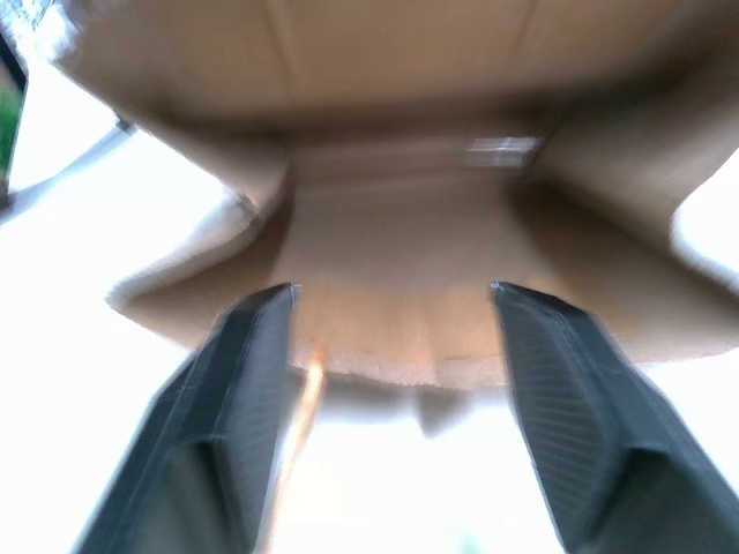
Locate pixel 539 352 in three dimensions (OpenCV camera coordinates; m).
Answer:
(0.029, 0.013, 0.076)

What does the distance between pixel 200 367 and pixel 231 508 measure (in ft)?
0.067

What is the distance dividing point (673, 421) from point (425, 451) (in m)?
0.101

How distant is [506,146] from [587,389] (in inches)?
7.46

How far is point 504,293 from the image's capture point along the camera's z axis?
0.097m

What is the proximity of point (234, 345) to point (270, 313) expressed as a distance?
0.012 m

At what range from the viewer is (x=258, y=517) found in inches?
2.72

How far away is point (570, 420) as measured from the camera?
6.5cm

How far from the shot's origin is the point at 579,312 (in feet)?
0.248

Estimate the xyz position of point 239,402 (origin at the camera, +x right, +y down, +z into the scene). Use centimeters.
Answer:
(-1.7, 1.8, 6.3)

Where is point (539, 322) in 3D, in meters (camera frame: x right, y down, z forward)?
(0.029, 0.008, 0.076)

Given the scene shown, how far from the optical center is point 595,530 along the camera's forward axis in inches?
2.50

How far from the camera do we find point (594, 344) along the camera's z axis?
6.8cm

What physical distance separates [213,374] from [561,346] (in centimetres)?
5.2

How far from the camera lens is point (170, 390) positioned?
0.066 metres

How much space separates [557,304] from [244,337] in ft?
0.173

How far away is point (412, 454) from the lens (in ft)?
0.492

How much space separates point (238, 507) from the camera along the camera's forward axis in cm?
6.5
